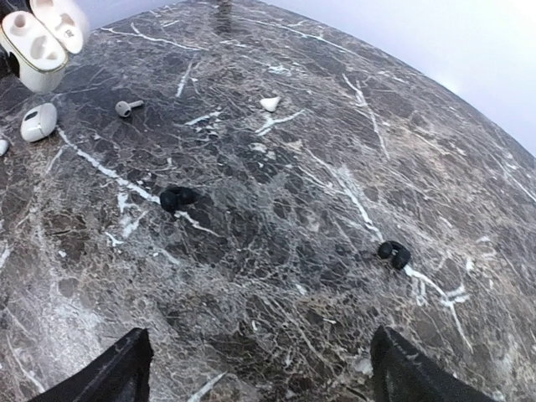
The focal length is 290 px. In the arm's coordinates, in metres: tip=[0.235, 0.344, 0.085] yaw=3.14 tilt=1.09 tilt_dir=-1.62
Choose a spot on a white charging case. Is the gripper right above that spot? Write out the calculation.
White charging case: at (39, 38)
Spot straight below the gripper: (249, 364)
Error right in the picture ≈ -0.122 m
Error up in the picture ≈ 0.116 m
Picture right, in the arm's axes = (cos(yaw), sin(yaw)) = (cos(3.14), sin(3.14)) = (-1.000, 0.002)
Picture up, in the arm's axes = (-sin(yaw), cos(yaw)) = (-0.002, -1.000)
Move = error right × picture right + error up × picture up = -0.122 × (-1.000, 0.002) + 0.116 × (-0.002, -1.000) = (0.122, -0.116) m
Goal = tip + move = (0.235, 0.344) + (0.122, -0.116) = (0.357, 0.228) m
Distance to move = √(0.122² + (-0.116)²) = 0.168 m
Lined up (within 0.02 m)? 0.168 ≥ 0.02, so no
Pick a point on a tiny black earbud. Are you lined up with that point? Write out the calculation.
Tiny black earbud: at (386, 249)
Spot straight below the gripper: (249, 364)
Error right in the picture ≈ 0.101 m
Error up in the picture ≈ 0.076 m
Picture right, in the arm's axes = (cos(yaw), sin(yaw)) = (cos(3.14), sin(3.14)) = (-1.000, 0.002)
Picture up, in the arm's axes = (-sin(yaw), cos(yaw)) = (-0.002, -1.000)
Move = error right × picture right + error up × picture up = 0.101 × (-1.000, 0.002) + 0.076 × (-0.002, -1.000) = (-0.101, -0.076) m
Goal = tip + move = (0.235, 0.344) + (-0.101, -0.076) = (0.134, 0.268) m
Distance to move = √((-0.101)² + (-0.076)²) = 0.126 m
Lined up (within 0.02 m)? 0.126 ≥ 0.02, so no
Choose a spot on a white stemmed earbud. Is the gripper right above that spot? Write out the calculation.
White stemmed earbud: at (123, 108)
Spot straight below the gripper: (249, 364)
Error right in the picture ≈ -0.141 m
Error up in the picture ≈ 0.229 m
Picture right, in the arm's axes = (cos(yaw), sin(yaw)) = (cos(3.14), sin(3.14)) = (-1.000, 0.002)
Picture up, in the arm's axes = (-sin(yaw), cos(yaw)) = (-0.002, -1.000)
Move = error right × picture right + error up × picture up = -0.141 × (-1.000, 0.002) + 0.229 × (-0.002, -1.000) = (0.141, -0.229) m
Goal = tip + move = (0.235, 0.344) + (0.141, -0.229) = (0.376, 0.115) m
Distance to move = √(0.141² + (-0.229)²) = 0.269 m
Lined up (within 0.02 m)? 0.269 ≥ 0.02, so no
